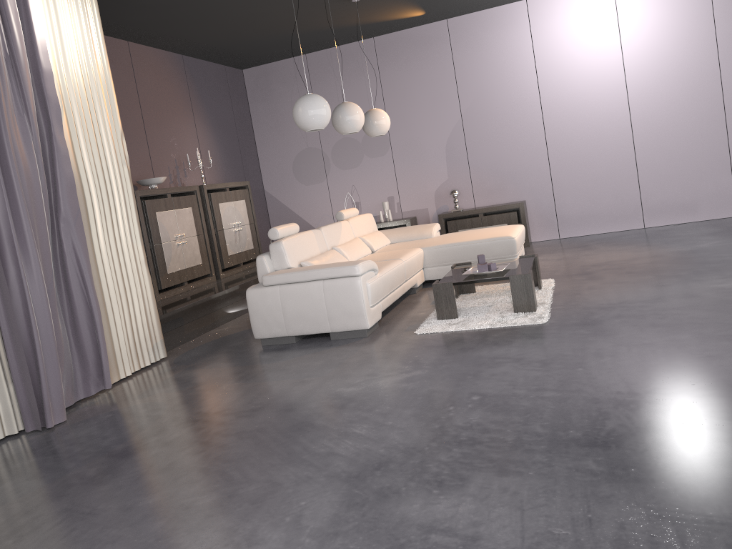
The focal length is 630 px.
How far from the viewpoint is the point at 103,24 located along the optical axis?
240 inches

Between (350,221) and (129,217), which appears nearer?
(129,217)

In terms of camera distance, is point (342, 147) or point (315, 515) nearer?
point (315, 515)

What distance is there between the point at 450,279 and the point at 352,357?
1.11 meters

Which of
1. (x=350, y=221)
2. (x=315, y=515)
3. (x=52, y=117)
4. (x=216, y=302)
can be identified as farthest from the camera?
(x=350, y=221)

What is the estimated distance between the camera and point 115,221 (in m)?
4.55

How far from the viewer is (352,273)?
443 cm

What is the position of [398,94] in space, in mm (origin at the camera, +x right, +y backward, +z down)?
(433, -8438, -1989)

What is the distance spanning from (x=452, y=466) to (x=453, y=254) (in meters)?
3.84

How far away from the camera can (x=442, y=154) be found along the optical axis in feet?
27.4

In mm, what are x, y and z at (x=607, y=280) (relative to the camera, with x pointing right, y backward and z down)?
(1929, -5063, 299)

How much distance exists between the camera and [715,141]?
24.2ft

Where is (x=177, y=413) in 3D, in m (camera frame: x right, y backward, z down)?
(-1.03, -3.47, 0.93)

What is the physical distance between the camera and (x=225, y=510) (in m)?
2.25

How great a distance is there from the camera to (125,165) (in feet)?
15.5

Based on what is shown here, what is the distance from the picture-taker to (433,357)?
3716mm

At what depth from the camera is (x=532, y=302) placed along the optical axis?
14.3 ft

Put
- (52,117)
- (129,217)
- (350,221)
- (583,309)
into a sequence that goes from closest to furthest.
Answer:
1. (52,117)
2. (583,309)
3. (129,217)
4. (350,221)

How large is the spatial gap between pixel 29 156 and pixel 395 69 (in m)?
5.55

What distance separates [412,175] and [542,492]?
673 cm

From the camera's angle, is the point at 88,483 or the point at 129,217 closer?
the point at 88,483

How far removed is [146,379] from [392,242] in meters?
3.24

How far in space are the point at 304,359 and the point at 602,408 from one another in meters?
2.08
